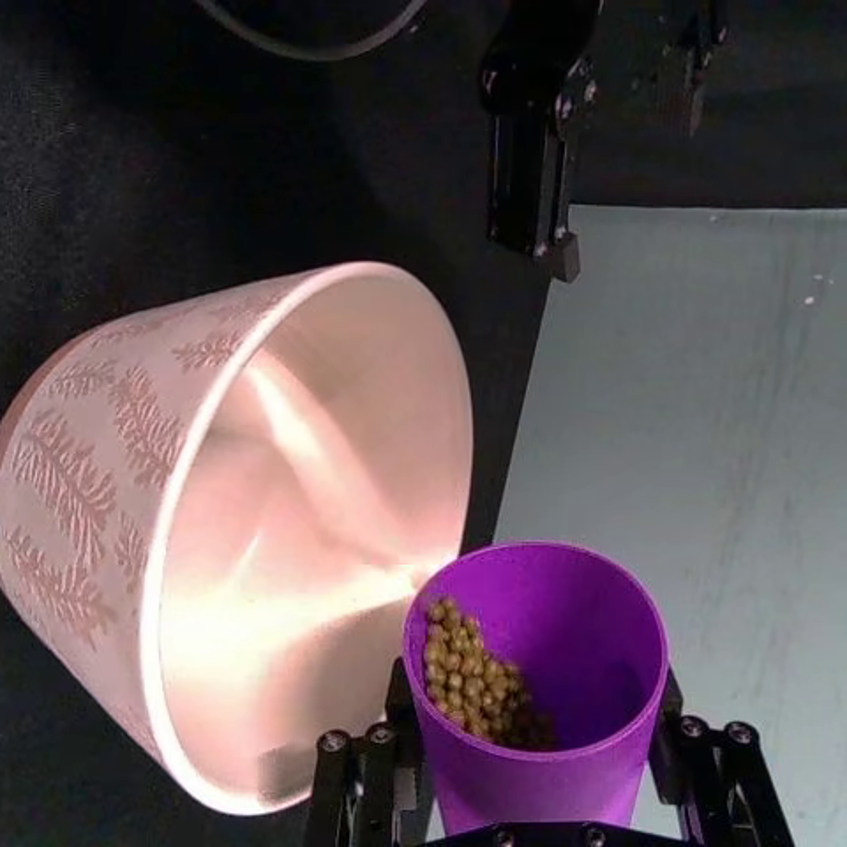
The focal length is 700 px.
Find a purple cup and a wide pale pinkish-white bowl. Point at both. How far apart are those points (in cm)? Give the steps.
Purple cup: pixel (560, 609), depth ≈ 16.1 cm
Wide pale pinkish-white bowl: pixel (226, 480), depth ≈ 22.4 cm
Difference in the image plane ≈ 10.3 cm
Depth difference = 22.4 - 16.1 = 6.3 cm
Total distance = sqrt(difference in the image plane^2 + depth difference^2) = sqrt(10.3^2 + 6.3^2) = 12.1 cm
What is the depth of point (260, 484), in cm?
23.8
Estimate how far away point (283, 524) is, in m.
0.243
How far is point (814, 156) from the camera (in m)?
0.685
